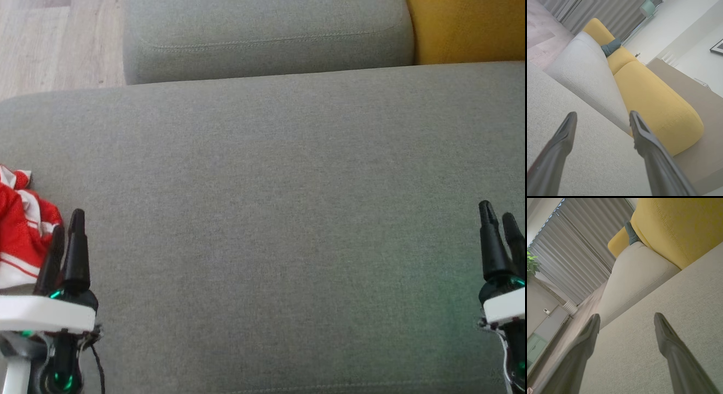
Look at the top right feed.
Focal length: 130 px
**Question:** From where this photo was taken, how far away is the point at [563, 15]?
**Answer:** 2.96 m

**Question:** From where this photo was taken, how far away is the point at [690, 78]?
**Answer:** 1.31 m

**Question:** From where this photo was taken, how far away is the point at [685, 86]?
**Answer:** 1.28 m

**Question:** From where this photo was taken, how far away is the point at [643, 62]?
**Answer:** 2.13 m

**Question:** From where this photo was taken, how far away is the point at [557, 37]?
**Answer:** 2.02 m

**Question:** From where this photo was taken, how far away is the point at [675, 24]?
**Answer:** 2.22 m

